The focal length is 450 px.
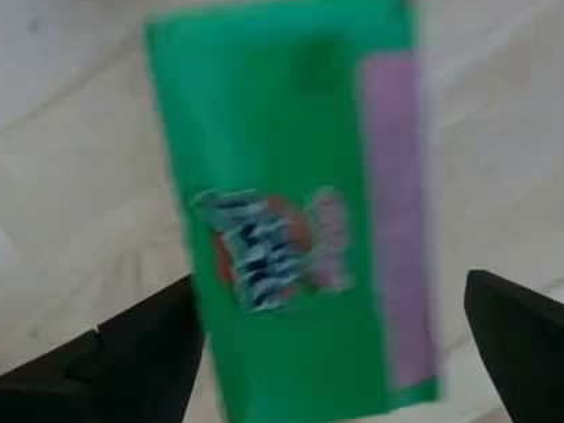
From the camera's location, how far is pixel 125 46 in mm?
174

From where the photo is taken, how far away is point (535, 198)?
7.93 inches

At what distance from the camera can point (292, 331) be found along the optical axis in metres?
0.073

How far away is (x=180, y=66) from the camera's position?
6.4 cm

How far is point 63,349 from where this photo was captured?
0.225ft

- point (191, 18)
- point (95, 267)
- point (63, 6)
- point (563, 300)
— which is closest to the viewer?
point (191, 18)

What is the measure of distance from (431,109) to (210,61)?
5.79 inches

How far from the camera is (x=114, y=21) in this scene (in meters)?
0.172

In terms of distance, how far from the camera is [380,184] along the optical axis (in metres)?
0.067

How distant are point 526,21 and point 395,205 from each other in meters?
0.163

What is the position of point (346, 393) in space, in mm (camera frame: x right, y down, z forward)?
(11, 31, 76)

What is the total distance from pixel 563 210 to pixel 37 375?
22.0cm

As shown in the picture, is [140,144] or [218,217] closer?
[218,217]

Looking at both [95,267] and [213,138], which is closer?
[213,138]

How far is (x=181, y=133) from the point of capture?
0.066 meters

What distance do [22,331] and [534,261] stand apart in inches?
9.39

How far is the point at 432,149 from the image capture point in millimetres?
193

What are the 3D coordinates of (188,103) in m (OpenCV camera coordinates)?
(-0.014, -0.016, 0.065)

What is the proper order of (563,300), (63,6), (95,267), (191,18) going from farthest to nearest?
(563,300), (95,267), (63,6), (191,18)

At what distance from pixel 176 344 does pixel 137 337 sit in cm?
1.5

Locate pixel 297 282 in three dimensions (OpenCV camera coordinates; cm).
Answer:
(0.2, 1.1, 7.1)

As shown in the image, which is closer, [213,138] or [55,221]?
[213,138]
